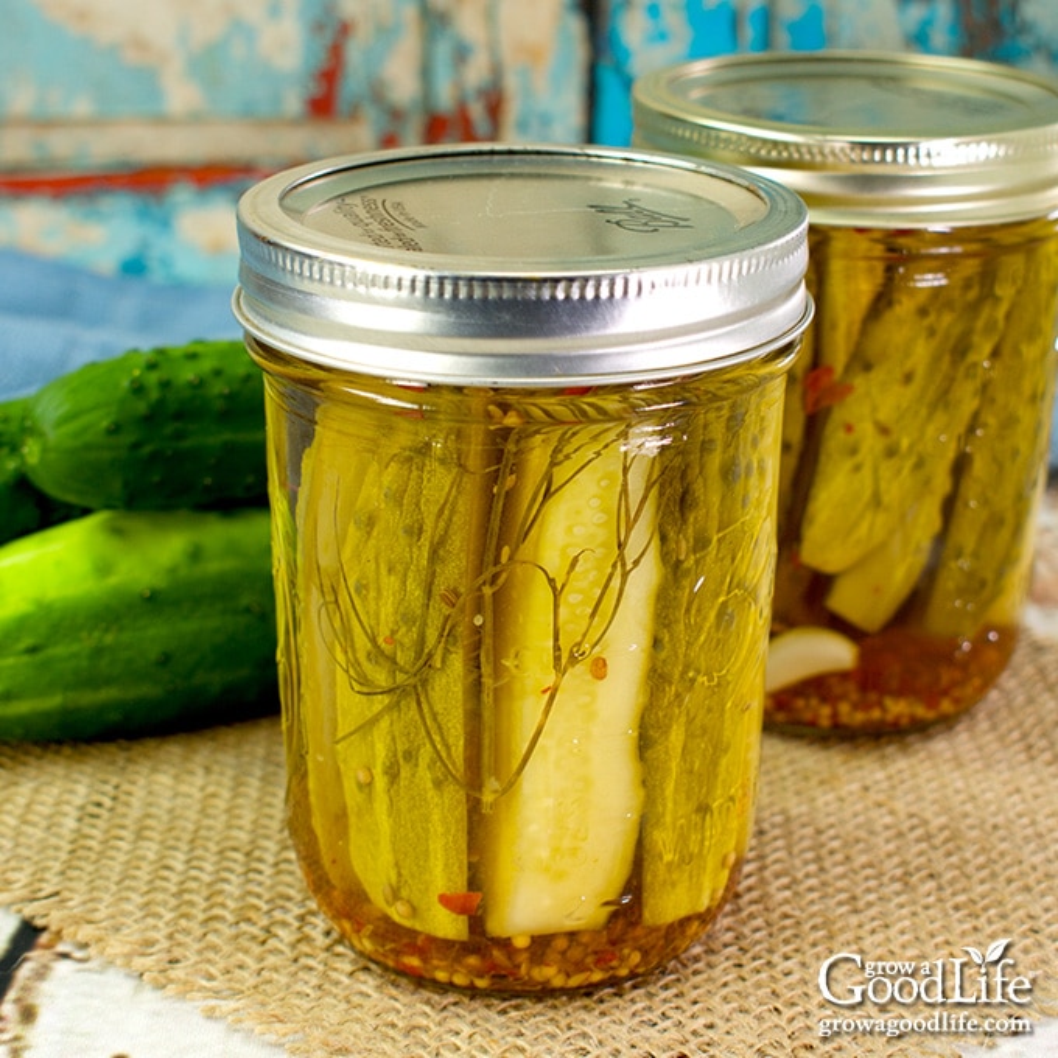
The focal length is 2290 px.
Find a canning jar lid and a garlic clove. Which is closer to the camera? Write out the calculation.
Canning jar lid: pixel (523, 266), depth ~ 33.8 cm
Garlic clove: pixel (808, 655), depth ~ 46.2 cm
Comparison: 33.8 < 46.2
Answer: canning jar lid
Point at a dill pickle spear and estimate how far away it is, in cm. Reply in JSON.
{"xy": [707, 655], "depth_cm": 37.6}
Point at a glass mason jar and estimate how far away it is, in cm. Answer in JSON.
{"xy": [521, 545], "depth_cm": 35.3}
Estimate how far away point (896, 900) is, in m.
0.42
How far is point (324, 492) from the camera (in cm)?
36.8
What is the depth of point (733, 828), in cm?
39.6
